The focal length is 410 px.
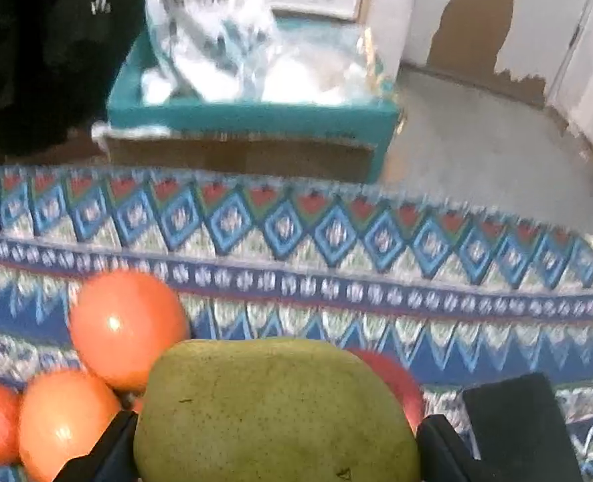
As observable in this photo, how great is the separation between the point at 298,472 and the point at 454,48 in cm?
167.9

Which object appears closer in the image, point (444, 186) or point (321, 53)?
point (321, 53)

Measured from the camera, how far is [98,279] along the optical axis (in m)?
0.195

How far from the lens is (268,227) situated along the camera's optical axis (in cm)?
28.0

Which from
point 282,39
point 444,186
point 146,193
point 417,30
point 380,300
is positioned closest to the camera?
point 380,300

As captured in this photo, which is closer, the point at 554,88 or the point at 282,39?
the point at 282,39

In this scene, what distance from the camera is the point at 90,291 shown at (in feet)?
0.622

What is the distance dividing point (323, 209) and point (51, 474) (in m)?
0.235

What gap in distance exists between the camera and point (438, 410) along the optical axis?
0.223m

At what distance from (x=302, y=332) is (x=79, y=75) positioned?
573 millimetres

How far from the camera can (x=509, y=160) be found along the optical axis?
1.148 metres

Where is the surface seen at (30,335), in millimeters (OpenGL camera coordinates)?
(-168, -53, -217)

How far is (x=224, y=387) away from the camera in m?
0.087

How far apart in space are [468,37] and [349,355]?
164.7 centimetres

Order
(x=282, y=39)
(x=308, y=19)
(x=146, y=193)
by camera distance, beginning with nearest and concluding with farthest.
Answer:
(x=146, y=193) → (x=282, y=39) → (x=308, y=19)

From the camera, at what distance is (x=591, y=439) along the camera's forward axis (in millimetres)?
197

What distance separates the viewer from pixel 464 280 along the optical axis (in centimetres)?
27.9

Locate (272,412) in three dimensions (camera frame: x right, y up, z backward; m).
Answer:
(-0.005, -0.036, -0.082)

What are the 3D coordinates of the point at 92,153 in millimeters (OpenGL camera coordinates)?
(-369, 173, -686)

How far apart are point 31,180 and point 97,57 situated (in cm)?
34.9

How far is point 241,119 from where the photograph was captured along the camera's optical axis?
451 millimetres

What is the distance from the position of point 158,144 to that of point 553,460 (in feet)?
1.597
